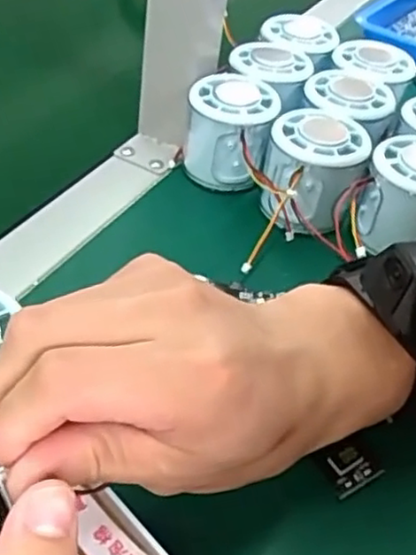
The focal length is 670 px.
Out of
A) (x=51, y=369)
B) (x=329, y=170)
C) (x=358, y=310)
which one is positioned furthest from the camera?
(x=329, y=170)

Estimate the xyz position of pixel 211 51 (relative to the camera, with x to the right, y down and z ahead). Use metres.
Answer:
(0.002, -0.156, 0.457)

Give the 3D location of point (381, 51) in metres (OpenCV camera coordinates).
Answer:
(0.123, -0.162, 0.487)

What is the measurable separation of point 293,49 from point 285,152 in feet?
0.43

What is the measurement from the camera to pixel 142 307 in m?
0.21

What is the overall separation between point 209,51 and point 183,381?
0.32 metres

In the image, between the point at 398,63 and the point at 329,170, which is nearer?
the point at 329,170

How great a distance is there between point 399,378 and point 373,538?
0.07 m

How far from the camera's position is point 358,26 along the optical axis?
2.035 feet

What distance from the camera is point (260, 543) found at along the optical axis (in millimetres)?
275

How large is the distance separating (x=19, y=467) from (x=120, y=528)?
5.8cm

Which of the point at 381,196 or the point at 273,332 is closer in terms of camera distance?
the point at 273,332

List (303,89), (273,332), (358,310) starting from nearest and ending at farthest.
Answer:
(273,332), (358,310), (303,89)

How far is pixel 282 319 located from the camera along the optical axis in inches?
10.36

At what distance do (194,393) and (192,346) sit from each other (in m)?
0.01

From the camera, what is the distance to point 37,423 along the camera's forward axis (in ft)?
0.63

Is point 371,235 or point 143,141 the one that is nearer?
point 371,235

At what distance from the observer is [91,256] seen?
0.38 m

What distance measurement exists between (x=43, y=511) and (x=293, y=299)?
5.37 inches

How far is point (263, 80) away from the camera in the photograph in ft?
1.46

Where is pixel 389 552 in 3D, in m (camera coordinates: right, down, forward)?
(0.072, 0.110, 0.284)

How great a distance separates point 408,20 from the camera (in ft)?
2.21

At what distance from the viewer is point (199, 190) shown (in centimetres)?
44.2
